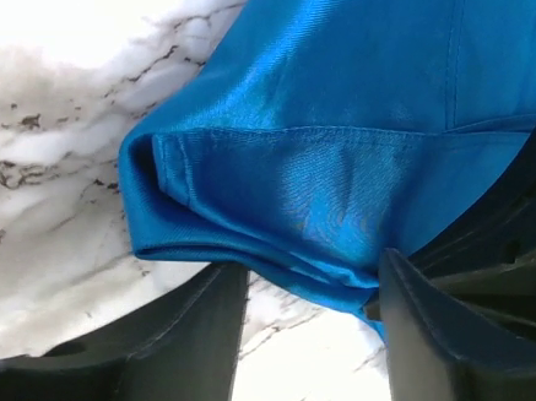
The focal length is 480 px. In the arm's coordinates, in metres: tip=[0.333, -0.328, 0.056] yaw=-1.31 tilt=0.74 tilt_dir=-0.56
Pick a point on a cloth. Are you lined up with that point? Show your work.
Cloth: at (391, 64)
Where the gripper would land, going straight down: (268, 223)
Error right in the picture ≈ 0.056 m
Error up in the picture ≈ 0.051 m
Picture right, in the arm's axes = (cos(yaw), sin(yaw)) = (cos(-1.31), sin(-1.31)) = (0.258, -0.966)
Picture up, in the arm's axes = (-sin(yaw), cos(yaw)) = (0.966, 0.258)
Move = error right × picture right + error up × picture up = 0.056 × (0.258, -0.966) + 0.051 × (0.966, 0.258) = (0.064, -0.041) m
Goal = tip + move = (0.333, -0.328) + (0.064, -0.041) = (0.397, -0.369) m
Distance to move = √(0.064² + (-0.041)²) = 0.076 m
Lined up (within 0.02 m)? 0.076 ≥ 0.02, so no
